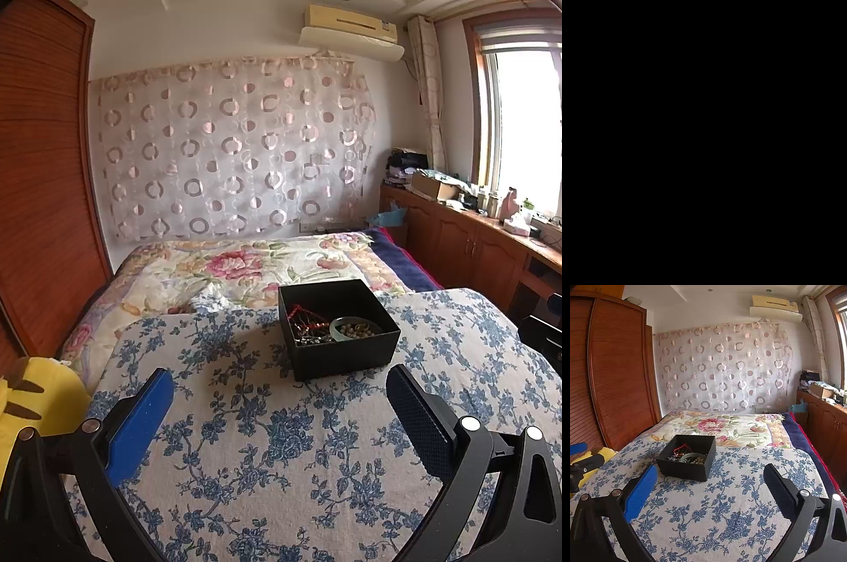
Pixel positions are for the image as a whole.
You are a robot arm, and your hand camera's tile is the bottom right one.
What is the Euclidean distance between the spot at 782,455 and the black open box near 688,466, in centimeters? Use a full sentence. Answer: Between the spot at 782,455 and the black open box near 688,466, the distance is 27.4 cm.
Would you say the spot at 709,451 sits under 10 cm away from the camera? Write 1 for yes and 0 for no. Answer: 0
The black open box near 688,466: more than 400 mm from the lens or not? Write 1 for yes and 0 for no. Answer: 0
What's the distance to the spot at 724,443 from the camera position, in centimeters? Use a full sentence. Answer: In this image, the depth of the spot at 724,443 is roughly 95.1 cm.
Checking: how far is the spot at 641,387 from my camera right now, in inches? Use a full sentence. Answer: The spot at 641,387 appears at a camera distance of 48.0 in.
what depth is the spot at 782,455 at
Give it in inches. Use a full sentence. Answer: In camera coordinates, the spot at 782,455 has a depth of 13.4 in.
